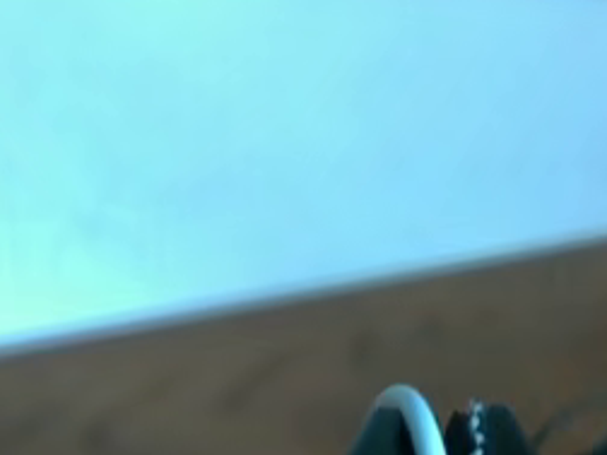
1. Which one's further back, the surface at (75, 213) or the surface at (434, 280)?
The surface at (434, 280)
2. Compared to the surface at (215, 54), how much farther from the lens is the surface at (451, 49)? No need to be exact.
Around 10 cm
3. Estimate how far from the lens the surface at (434, 73) is. No need to be exact.
Around 68 cm
4. Along the viewing direction, how far away is the surface at (83, 213)? No need to be exact.
Around 63 cm
5. Kindly provide the distance between the surface at (434, 73) and the surface at (215, 54). No need to be exact.
Around 21 cm
